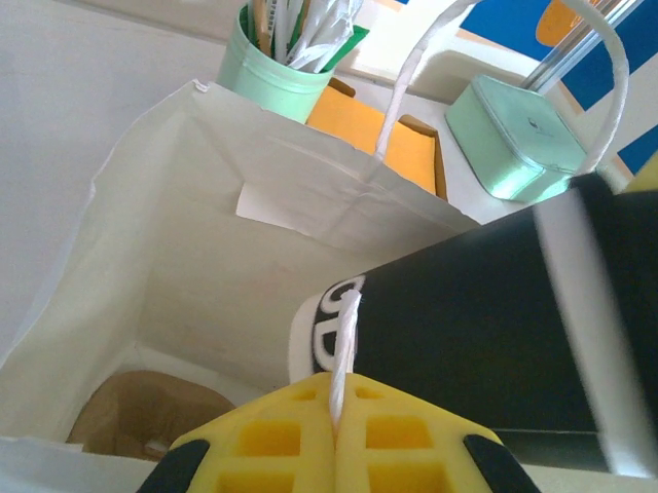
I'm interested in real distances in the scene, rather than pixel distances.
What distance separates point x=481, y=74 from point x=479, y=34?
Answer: 7.2 centimeters.
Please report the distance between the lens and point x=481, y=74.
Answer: 76.0 centimeters.
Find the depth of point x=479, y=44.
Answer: 77.1 centimeters.
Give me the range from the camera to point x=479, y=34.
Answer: 75.0 centimeters.
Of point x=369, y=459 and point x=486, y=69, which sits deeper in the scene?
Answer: Point x=486, y=69.
